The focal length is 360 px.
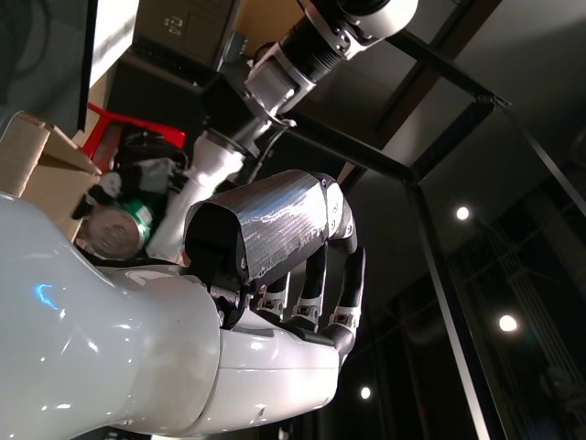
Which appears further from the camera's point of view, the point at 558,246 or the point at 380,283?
the point at 380,283

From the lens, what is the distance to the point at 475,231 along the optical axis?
402.4 centimetres

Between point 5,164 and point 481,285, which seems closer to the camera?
point 5,164

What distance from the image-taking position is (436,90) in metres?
2.71

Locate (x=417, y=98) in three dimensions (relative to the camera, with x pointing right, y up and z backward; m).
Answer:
(0.947, 0.976, -2.820)

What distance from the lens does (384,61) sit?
2794 mm

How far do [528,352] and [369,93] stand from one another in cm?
253.9

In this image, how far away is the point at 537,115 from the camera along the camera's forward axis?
280.4 cm

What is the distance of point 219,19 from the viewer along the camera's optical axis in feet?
7.70

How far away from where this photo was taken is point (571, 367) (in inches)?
104.43

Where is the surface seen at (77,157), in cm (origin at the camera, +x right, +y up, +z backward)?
(-23.3, 7.0, -38.1)

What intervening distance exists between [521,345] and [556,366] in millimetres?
318

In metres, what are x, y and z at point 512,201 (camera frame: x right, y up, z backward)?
(2.227, 0.223, -3.692)

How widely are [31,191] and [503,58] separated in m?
2.92

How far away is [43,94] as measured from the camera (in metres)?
0.45

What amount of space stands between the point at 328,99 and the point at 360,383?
11.521 feet

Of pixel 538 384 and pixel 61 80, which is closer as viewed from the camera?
pixel 61 80

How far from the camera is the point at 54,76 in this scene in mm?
456

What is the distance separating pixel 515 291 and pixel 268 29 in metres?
3.08

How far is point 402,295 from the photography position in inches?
180.79

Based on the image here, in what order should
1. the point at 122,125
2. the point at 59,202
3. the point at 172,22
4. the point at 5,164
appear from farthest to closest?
the point at 172,22, the point at 122,125, the point at 59,202, the point at 5,164

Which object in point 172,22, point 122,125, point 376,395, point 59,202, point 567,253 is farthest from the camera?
point 376,395

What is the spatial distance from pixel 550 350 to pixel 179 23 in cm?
366.3
